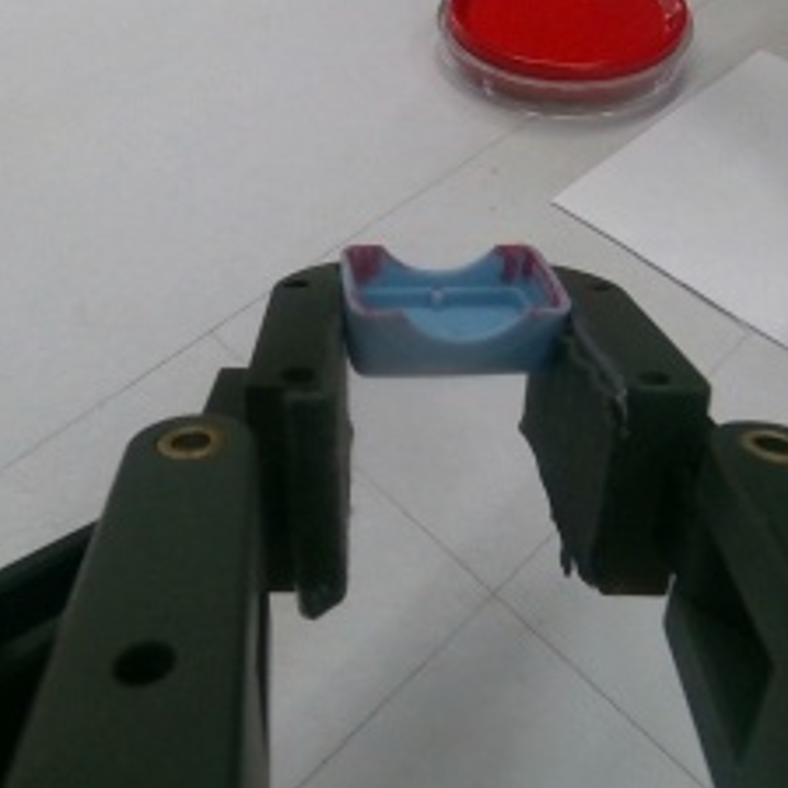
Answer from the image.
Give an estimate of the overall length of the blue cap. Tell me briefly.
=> About 0.9 in.
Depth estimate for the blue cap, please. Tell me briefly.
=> 3.3 in or so.
